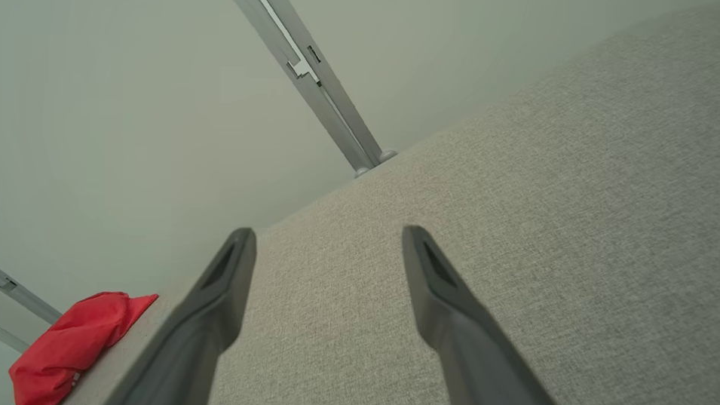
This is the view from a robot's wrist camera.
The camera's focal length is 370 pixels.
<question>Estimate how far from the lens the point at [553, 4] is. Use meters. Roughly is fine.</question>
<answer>It's roughly 0.63 m from the lens.</answer>
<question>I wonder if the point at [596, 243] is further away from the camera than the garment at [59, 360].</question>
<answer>nope</answer>
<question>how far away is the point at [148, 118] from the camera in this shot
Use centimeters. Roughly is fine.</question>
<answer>That's 64 cm.</answer>
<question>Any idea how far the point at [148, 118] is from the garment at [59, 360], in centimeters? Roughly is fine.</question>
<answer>That's roughly 42 cm.</answer>
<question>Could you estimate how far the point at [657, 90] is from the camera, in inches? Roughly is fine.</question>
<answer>I'd estimate 12 in.</answer>
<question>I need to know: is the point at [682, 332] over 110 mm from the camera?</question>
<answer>yep</answer>
